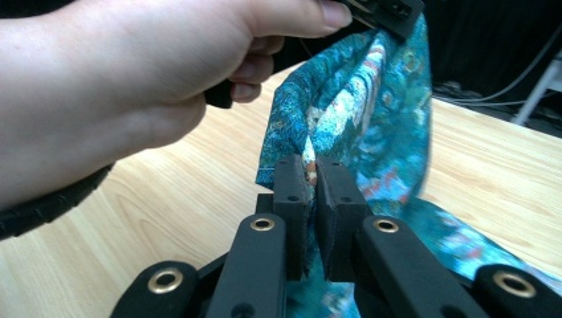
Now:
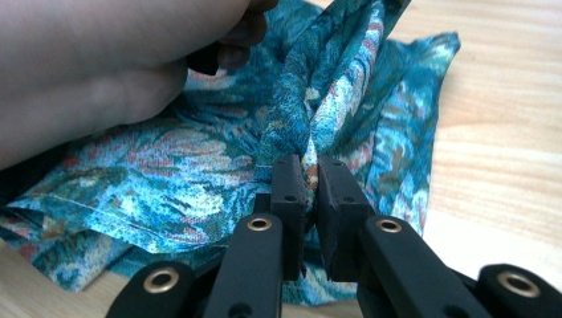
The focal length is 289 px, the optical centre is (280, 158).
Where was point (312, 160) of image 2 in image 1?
moved
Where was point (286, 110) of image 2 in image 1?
moved
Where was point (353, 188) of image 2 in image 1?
on the gripper
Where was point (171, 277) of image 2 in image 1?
on the gripper
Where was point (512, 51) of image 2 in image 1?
out of view
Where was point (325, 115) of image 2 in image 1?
moved
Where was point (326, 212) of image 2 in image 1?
on the gripper
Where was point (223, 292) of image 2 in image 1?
on the gripper
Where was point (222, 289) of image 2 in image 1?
on the gripper
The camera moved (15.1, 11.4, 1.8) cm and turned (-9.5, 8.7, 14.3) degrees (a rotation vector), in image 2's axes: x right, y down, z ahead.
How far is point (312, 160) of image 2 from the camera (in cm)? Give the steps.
In image 1: it moved, so can't triangulate
Depth ~ 10.8 cm
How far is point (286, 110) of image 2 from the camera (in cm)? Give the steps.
In image 1: it moved, so can't triangulate
Depth ~ 12.0 cm
